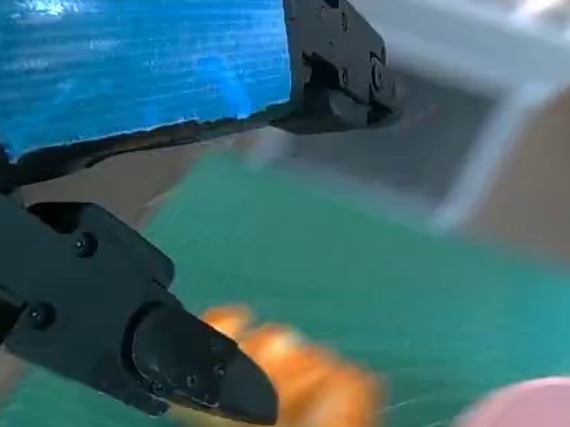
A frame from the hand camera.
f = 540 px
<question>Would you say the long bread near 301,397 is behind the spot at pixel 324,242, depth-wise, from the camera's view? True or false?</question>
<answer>False</answer>
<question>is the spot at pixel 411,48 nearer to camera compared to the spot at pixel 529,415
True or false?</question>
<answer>False</answer>
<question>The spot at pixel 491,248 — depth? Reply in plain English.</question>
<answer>The photo places the spot at pixel 491,248 at a depth of 39.9 cm.</answer>
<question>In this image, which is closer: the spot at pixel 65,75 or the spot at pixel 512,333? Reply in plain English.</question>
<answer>Comparing the spot at pixel 65,75 and the spot at pixel 512,333, the smaller distance from the camera belongs to the spot at pixel 65,75.</answer>
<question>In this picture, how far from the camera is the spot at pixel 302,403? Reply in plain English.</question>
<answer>The spot at pixel 302,403 has a depth from the camera of 24.0 cm.</answer>
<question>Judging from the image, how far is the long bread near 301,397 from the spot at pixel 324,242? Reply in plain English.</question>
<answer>The estimated distance from the spot at pixel 324,242 to the long bread near 301,397 is 15.2 cm.</answer>
